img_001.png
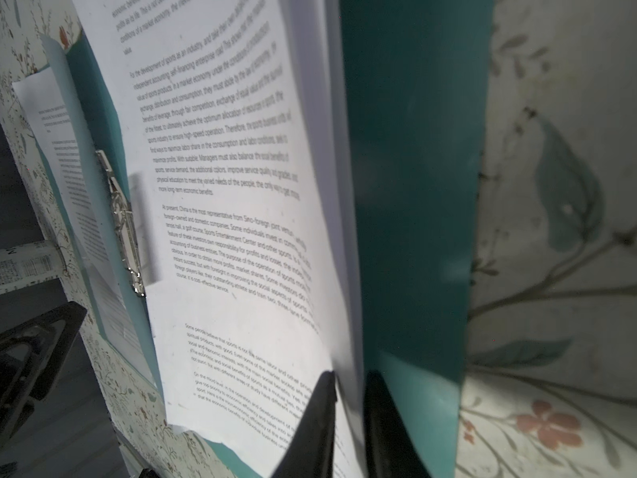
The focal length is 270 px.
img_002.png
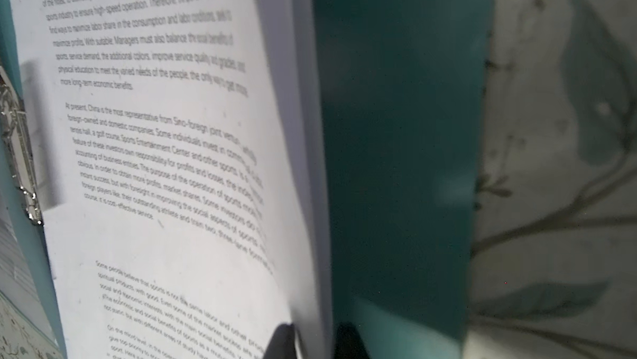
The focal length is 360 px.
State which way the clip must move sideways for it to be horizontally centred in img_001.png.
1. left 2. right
2.
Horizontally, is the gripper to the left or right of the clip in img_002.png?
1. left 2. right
2.
